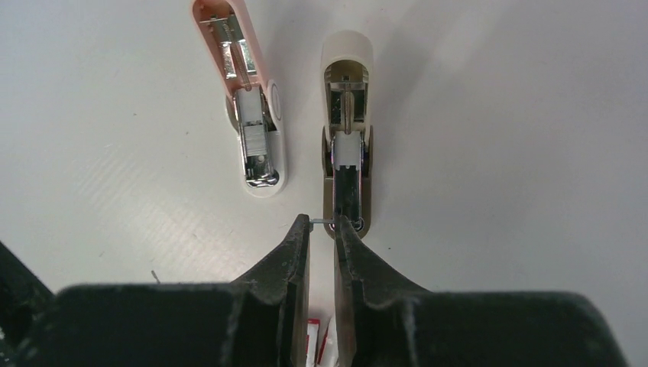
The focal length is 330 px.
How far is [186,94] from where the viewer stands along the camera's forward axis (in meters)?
0.206

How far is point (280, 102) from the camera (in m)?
0.200

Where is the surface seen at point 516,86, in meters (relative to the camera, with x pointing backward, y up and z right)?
(-0.188, 0.056, 0.110)

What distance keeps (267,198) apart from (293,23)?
0.109 m

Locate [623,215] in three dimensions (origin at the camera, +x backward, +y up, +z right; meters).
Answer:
(-0.181, -0.017, 0.165)

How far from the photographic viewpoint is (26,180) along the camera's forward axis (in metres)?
0.213

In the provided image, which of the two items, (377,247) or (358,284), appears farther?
(377,247)

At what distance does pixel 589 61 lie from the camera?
18.5 centimetres

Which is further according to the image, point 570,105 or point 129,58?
point 129,58

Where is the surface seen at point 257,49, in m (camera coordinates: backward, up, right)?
(-0.165, 0.068, -0.035)

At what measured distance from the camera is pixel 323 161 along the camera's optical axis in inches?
7.10

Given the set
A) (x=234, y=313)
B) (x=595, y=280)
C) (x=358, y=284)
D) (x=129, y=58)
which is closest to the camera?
(x=234, y=313)

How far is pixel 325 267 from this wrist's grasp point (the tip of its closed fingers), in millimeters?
55

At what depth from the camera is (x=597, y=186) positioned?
0.182 m

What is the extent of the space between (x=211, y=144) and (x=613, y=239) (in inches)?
9.41

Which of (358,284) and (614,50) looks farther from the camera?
(614,50)

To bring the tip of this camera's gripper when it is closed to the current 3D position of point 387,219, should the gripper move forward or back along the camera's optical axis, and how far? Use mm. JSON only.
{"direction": "forward", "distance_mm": 43}

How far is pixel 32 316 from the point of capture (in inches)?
8.27

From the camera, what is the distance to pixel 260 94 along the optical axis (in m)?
0.181

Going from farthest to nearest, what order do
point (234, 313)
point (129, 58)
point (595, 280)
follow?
point (129, 58), point (595, 280), point (234, 313)

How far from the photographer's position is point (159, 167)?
0.206 metres

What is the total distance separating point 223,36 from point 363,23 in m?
0.088

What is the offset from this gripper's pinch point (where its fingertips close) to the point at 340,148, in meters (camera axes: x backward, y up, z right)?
(-0.024, 0.036, 0.009)

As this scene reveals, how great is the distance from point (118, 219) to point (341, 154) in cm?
14.8

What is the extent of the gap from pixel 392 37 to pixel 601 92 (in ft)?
0.402

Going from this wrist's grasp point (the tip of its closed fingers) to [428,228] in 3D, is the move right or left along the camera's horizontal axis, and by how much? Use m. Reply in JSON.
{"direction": "right", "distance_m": 0.061}
